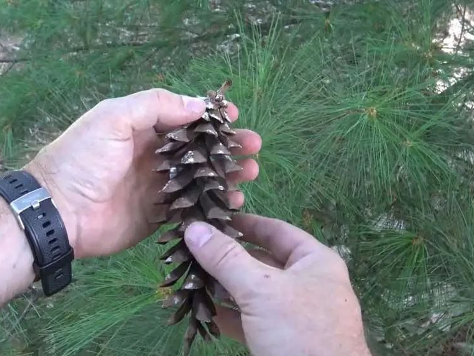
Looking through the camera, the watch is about 372 millimetres away.
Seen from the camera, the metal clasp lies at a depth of 375 millimetres.
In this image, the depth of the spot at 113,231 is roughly 416 millimetres.
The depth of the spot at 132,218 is 421 millimetres.
